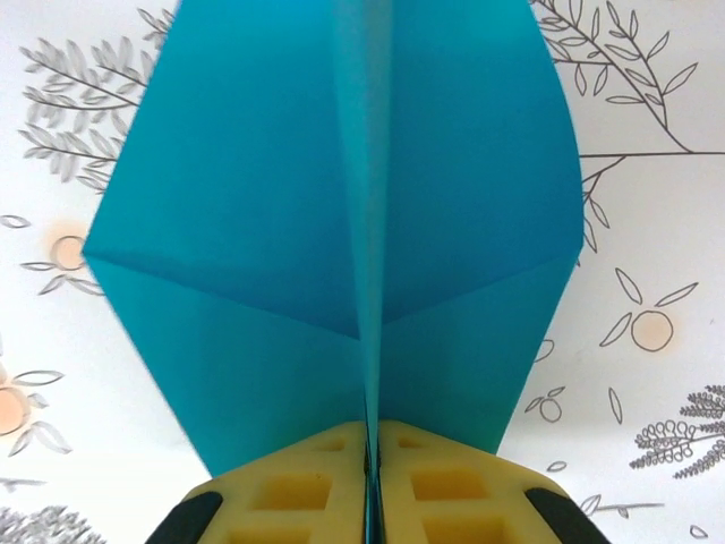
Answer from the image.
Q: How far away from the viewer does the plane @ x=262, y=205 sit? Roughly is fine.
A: ~10 centimetres
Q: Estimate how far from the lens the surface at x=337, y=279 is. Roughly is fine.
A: ~10 centimetres
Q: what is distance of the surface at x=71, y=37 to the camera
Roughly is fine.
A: ~10 centimetres
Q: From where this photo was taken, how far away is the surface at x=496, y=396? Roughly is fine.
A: ~10 centimetres
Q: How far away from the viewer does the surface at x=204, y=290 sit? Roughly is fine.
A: ~10 centimetres
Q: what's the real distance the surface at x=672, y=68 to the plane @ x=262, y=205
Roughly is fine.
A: ~9 centimetres
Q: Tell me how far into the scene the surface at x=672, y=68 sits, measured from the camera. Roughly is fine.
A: ~9 centimetres
